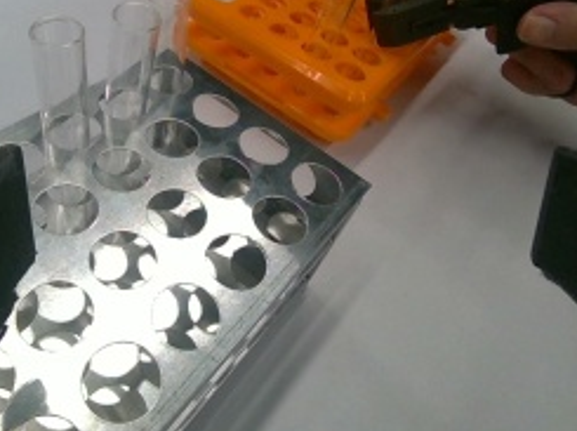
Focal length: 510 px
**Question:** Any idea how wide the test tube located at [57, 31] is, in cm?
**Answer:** Best guess: 1.4 cm.

